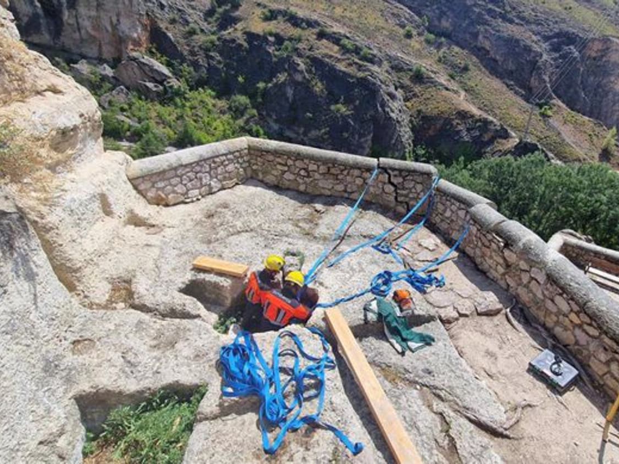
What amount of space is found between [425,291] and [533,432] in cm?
196

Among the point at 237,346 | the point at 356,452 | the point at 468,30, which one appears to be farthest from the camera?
the point at 468,30

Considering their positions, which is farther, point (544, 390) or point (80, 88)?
point (80, 88)

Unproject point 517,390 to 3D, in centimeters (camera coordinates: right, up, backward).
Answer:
(216, -165, -385)

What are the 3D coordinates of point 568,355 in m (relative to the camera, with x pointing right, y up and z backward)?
(2.98, -1.42, -4.27)

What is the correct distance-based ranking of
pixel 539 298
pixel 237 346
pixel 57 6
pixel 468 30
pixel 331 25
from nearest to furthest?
1. pixel 237 346
2. pixel 539 298
3. pixel 57 6
4. pixel 331 25
5. pixel 468 30

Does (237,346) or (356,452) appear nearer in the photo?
(356,452)

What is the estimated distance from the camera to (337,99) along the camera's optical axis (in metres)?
50.8

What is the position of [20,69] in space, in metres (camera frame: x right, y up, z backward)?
(-3.21, 1.80, -4.02)

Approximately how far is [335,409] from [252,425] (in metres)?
0.72

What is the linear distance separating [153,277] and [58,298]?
41.8 inches

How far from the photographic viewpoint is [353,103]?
50379 mm

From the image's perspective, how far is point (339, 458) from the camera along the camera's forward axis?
2.85 metres

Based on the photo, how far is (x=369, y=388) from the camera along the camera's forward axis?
11.3 feet

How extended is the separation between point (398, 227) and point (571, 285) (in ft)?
9.48

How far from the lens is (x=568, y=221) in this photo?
9456 mm

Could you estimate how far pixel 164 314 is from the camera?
4.06m

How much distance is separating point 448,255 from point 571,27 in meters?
87.0

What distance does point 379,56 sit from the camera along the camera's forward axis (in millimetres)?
55700

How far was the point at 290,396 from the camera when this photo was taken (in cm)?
330

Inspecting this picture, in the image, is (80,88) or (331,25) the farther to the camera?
(331,25)

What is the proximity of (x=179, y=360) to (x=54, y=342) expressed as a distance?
1.12m

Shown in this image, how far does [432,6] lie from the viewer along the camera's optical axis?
2983 inches
